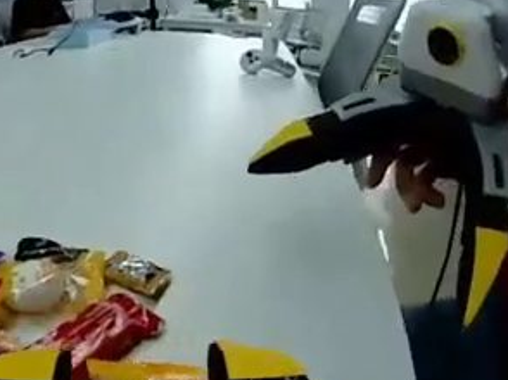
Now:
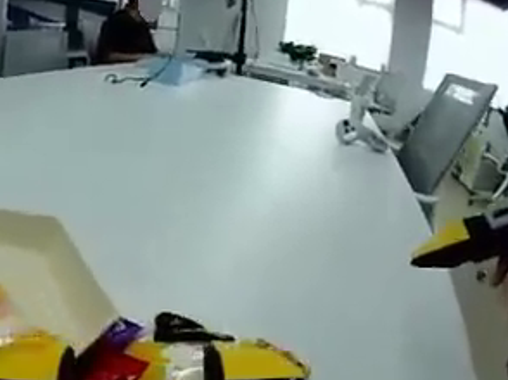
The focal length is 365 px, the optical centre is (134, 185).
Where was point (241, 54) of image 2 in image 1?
[153, 10]
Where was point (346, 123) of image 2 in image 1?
[250, 54]
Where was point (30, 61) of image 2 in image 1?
out of view
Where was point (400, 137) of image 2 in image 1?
[324, 67]
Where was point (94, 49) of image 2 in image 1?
[8, 30]
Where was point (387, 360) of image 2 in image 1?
[273, 259]
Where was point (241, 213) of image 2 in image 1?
[124, 146]
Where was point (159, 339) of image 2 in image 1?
[23, 261]
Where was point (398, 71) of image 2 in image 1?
[322, 7]
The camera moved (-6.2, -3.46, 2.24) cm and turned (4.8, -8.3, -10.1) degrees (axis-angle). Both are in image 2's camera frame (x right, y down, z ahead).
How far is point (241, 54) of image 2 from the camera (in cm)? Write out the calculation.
Match in image 1: (153, 10)
Lens distortion: too large to triangulate
Estimated depth ≈ 195.7 cm
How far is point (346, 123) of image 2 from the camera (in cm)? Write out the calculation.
Match in image 1: (250, 54)
Lens distortion: too large to triangulate
Estimated depth ≈ 71.9 cm
